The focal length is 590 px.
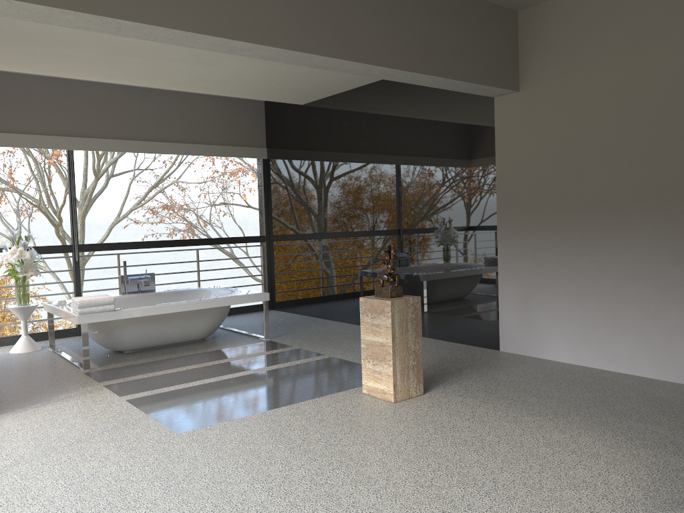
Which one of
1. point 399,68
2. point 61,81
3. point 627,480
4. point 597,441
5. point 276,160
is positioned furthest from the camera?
point 276,160

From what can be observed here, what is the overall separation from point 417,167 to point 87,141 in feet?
12.8

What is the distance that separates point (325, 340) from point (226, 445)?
2.94m

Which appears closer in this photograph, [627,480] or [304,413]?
[627,480]

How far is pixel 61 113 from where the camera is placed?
22.3 ft

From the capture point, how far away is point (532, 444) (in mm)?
3198

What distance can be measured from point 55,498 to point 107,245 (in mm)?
4840

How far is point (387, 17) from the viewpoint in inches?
165

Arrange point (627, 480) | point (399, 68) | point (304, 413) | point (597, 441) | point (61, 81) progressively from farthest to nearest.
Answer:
1. point (61, 81)
2. point (399, 68)
3. point (304, 413)
4. point (597, 441)
5. point (627, 480)

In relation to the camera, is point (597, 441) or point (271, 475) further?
point (597, 441)

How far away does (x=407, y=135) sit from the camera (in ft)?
20.5

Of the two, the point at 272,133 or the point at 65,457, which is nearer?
the point at 65,457

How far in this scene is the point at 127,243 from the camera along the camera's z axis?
7.33 metres

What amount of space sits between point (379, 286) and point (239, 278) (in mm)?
6358

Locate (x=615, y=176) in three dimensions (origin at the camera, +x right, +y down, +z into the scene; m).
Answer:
(2.09, -0.57, 4.52)

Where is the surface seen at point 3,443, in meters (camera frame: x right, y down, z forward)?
(-2.00, 1.14, 3.50)

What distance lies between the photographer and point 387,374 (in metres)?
4.03

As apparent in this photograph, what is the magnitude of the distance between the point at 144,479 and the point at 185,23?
2405 mm

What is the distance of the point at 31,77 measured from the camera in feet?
21.7

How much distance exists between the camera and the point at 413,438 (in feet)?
11.0

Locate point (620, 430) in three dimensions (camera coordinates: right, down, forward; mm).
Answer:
(1578, 1021, 3360)

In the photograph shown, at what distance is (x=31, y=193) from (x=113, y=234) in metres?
1.20

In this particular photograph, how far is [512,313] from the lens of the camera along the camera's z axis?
17.5 feet
